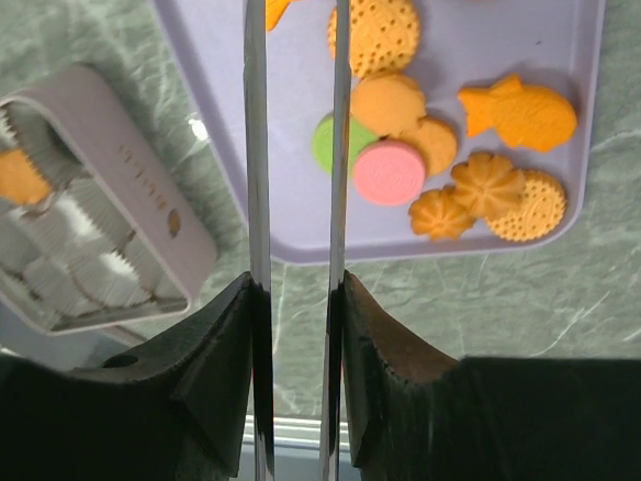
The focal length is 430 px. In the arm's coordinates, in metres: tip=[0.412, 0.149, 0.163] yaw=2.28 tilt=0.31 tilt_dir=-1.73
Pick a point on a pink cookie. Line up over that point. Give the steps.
Pink cookie: pixel (389, 169)
Going straight down, the gripper lands at: (352, 123)
Offset right in the image ≈ 0.025 m
Offset up in the image ≈ -0.025 m
Image right, in the arm's axes = (cos(yaw), sin(yaw)) = (cos(2.28), sin(2.28)) = (-0.651, 0.759)
Image up, in the arm's axes = (-sin(yaw), cos(yaw)) = (-0.759, -0.651)
Move = offset right · image right + offset up · image up = 0.025 · (-0.651, 0.759) + (-0.025) · (-0.759, -0.651) = (0.003, 0.035) m
New position = tip + move = (0.412, 0.149) + (0.003, 0.035) = (0.415, 0.184) m
Length of the move = √(0.003² + 0.035²) = 0.035 m
Lined up before moving (within 0.02 m)? 0.035 ≥ 0.02, so no
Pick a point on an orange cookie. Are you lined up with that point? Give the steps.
Orange cookie: pixel (540, 211)
Going straight down, the gripper lands at: (352, 123)
Offset right in the image ≈ 0.119 m
Offset up in the image ≈ -0.047 m
Image right, in the arm's axes = (cos(yaw), sin(yaw)) = (cos(2.28), sin(2.28)) = (-0.651, 0.759)
Image up, in the arm's axes = (-sin(yaw), cos(yaw)) = (-0.759, -0.651)
Move = offset right · image right + offset up · image up = 0.119 · (-0.651, 0.759) + (-0.047) · (-0.759, -0.651) = (-0.042, 0.121) m
New position = tip + move = (0.412, 0.149) + (-0.042, 0.121) = (0.370, 0.270) m
Length of the move = √((-0.042)² + 0.121²) = 0.128 m
Lined up (within 0.02 m)? 0.128 ≥ 0.02, so no
